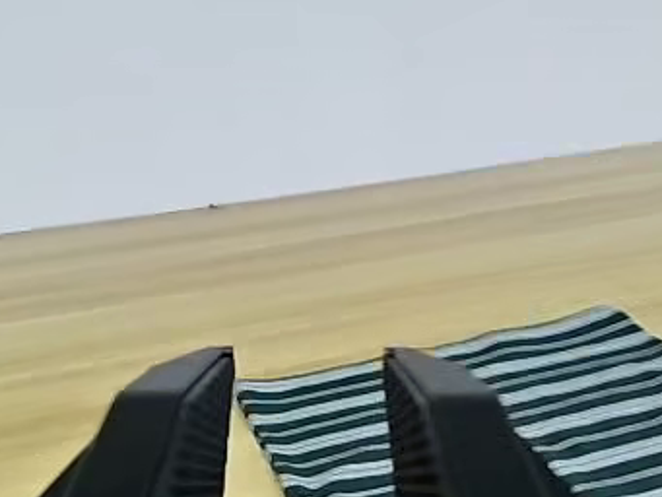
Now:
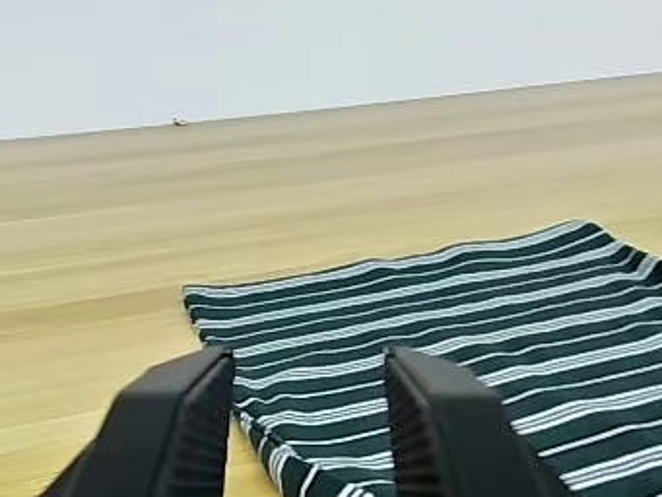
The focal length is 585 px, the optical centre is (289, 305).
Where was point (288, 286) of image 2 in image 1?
[332, 378]
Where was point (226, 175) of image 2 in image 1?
[264, 262]
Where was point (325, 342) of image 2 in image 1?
[373, 437]
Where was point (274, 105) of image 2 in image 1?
[304, 188]
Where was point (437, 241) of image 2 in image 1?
[471, 329]
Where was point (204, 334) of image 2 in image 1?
[258, 431]
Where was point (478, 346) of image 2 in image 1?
hidden
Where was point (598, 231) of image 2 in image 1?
[625, 319]
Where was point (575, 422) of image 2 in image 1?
out of view
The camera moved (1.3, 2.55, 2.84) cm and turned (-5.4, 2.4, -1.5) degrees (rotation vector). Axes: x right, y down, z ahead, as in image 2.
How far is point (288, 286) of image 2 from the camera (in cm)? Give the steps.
In image 1: (332, 378)
Lens distortion: small
Without the rotation = (332, 378) rotated by (5.4, -2.4, 1.5) degrees = (306, 323)
Disparity in y = 323 - 286 = 37 px
Pixels from centre = 323 - 305 = 18 px
Depth = (focal length * move down - pixels from centre * move ahead) / disparity = (585 * 2.55 - 18 * 2.84) / 37 = (1491.75 - 51.12) / 37 = 1440.63 / 37 = 38.9 cm
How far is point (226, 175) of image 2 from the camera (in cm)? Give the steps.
In image 1: (264, 262)
Lens distortion: small
Without the rotation = (264, 262) rotated by (5.4, -2.4, 1.5) degrees = (241, 205)
Disparity in y = 205 - 175 = 30 px
Pixels from centre = 205 - 305 = -100 px
Depth = (focal length * move down - pixels from centre * move ahead) / disparity = (585 * 2.55 - (-100) * 2.84) / 30 = (1491.75 - (-284)) / 30 = 1775.75 / 30 = 59.2 cm
